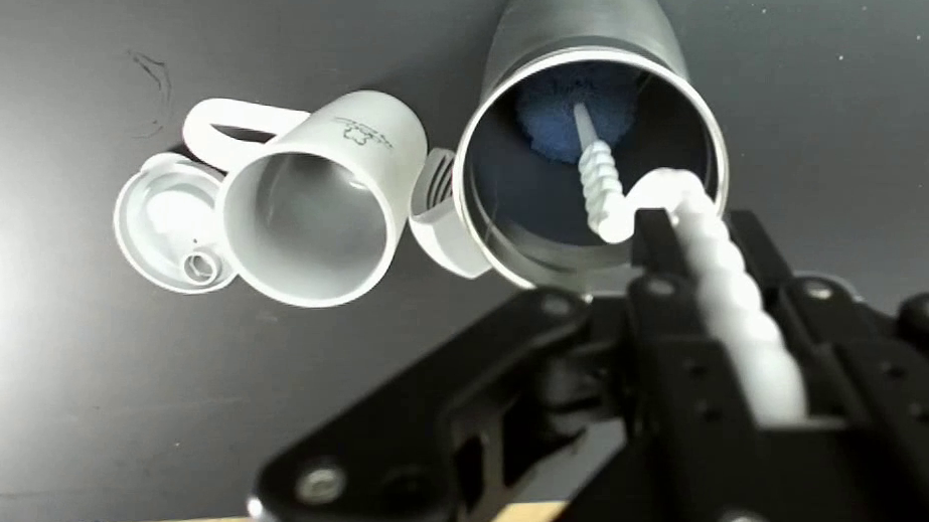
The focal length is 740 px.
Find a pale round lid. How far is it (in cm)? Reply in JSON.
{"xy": [165, 221], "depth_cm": 47.3}
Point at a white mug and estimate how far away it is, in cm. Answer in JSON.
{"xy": [317, 184], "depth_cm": 44.2}
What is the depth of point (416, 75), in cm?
45.1
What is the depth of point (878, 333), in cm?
11.8
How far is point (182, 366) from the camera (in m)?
0.533
